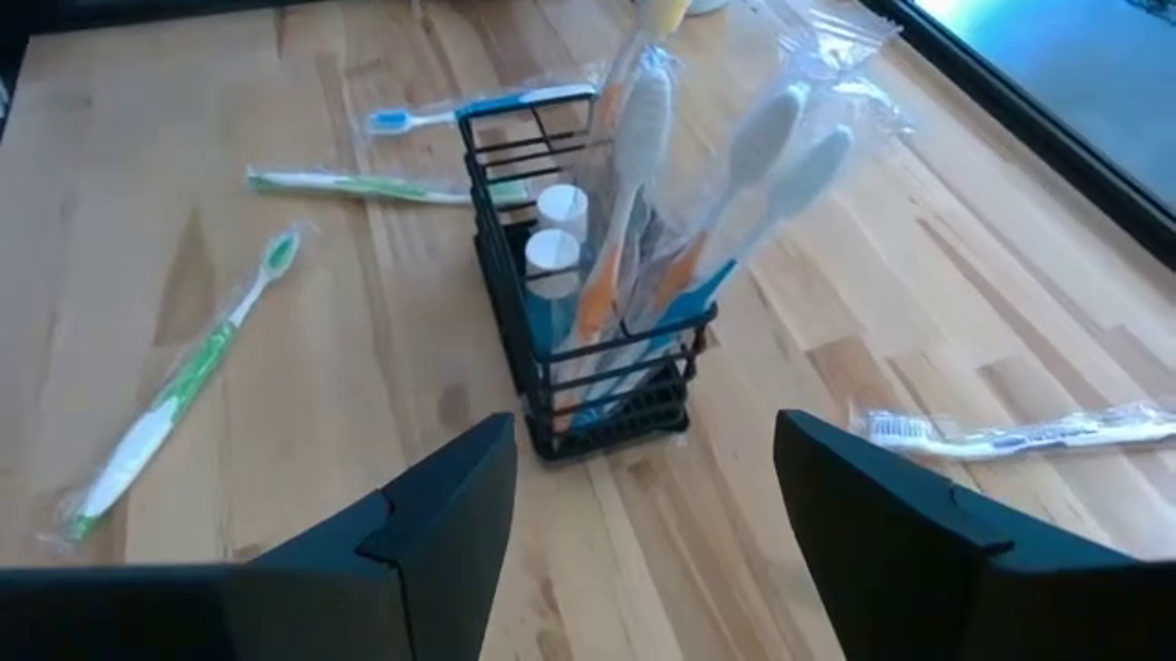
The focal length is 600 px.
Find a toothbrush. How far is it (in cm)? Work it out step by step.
Location: (144, 437)
Endpoints: (68, 538), (298, 233)
Size in the image = √((298 − 68)² + (538 − 233)²) = 382 px
Real size ≈ 18.7 cm
Depth = focal length × real size ÷ size in the image = 600 × 18.7 ÷ 382 = 29.4 cm
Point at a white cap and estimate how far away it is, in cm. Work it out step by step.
Location: (561, 202)
Endpoints: (539, 212), (587, 212)
Size in the image = 587 − 539 = 48 px
Real size ≈ 2.1 cm
Depth = focal length × real size ÷ size in the image = 600 × 2.1 ÷ 48 = 26.2 cm
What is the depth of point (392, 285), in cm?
35.6
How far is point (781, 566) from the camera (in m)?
0.273
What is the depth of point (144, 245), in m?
0.364
